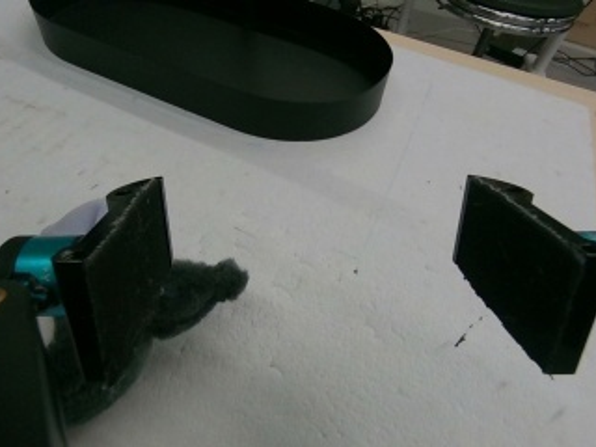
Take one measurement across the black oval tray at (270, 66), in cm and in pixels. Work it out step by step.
Actual span ≈ 22.2 cm
Opposite edges: (88, 69), (388, 69)
Apparent span = 388 − 88 = 300 px
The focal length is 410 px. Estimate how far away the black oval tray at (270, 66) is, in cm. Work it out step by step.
Depth = focal length × actual span ÷ apparent span = 410 × 22.2 ÷ 300 = 30.3 cm
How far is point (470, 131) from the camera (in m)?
0.291
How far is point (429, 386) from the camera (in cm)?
16.6
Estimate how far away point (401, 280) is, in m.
0.200
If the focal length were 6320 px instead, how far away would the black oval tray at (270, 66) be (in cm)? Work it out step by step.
Depth = focal length × actual span ÷ apparent span = 6320 × 22.2 ÷ 300 = 467.7 cm
